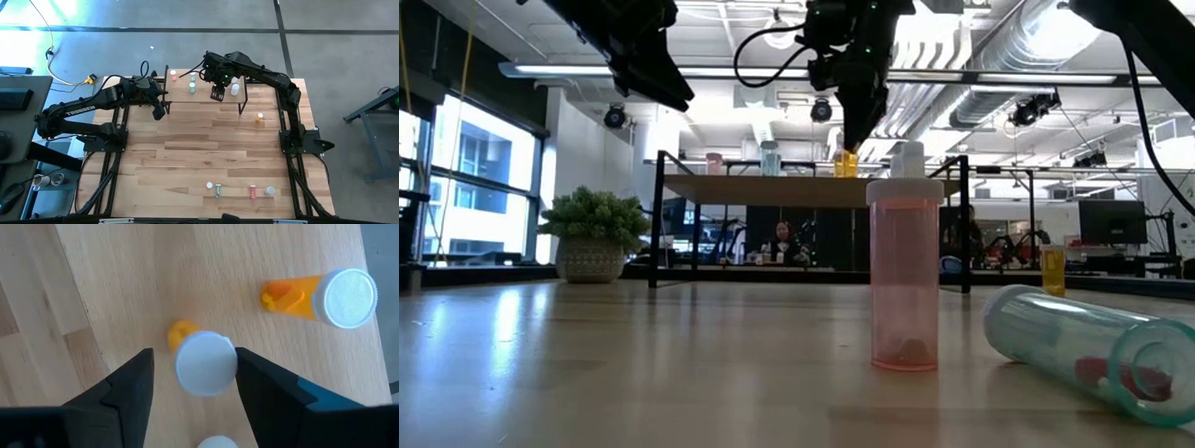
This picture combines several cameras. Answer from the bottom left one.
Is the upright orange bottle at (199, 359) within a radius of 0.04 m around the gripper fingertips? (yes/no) Yes.
